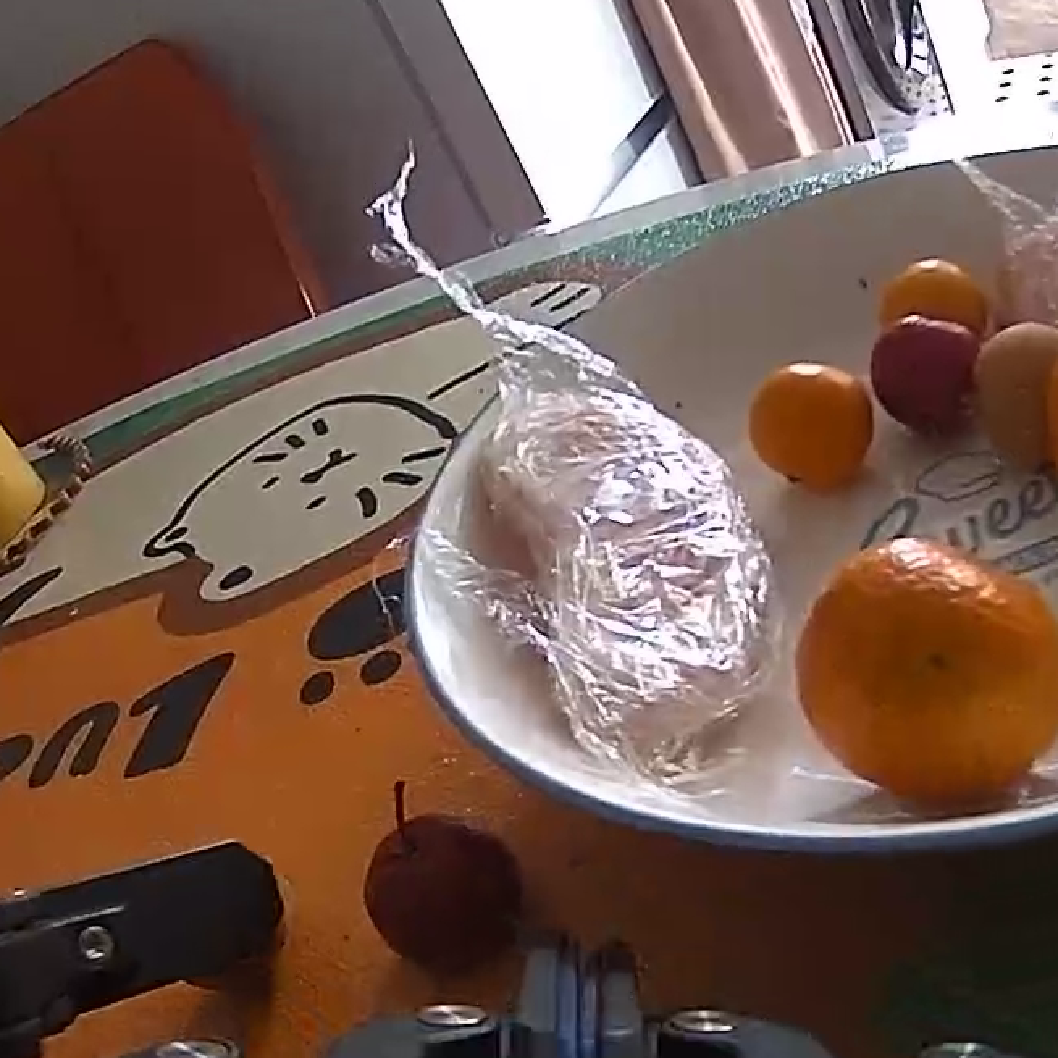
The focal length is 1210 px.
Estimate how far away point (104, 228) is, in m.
0.92
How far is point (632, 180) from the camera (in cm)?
106.7
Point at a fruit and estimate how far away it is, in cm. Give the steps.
Pixel: (939, 669)
Edges: (884, 789), (980, 563)
Size in pixels = √((980 - 884)² + (789 - 563)²) = 246 px
Real size ≈ 3.3 cm
Depth = focal length · real size / size in pixels = 1210 · 3.3 / 246 = 16.2 cm
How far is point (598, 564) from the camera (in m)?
0.20
